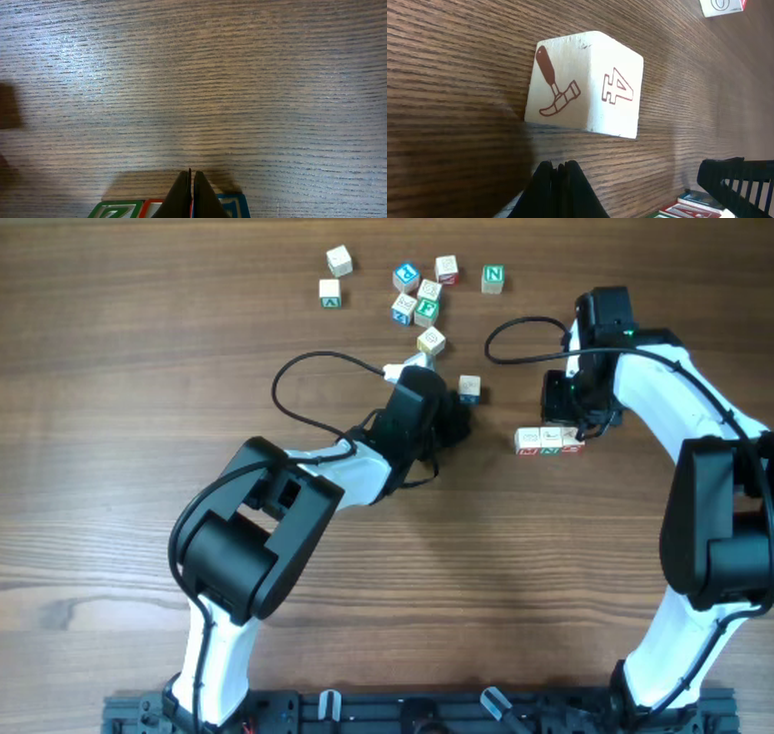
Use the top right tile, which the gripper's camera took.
- How wide does the hand have to open to take the hammer cube at (x=584, y=84)?
- 1.5 in
- Guess how far the hammer cube at (x=584, y=84) is from the lens.
- 3.1 in
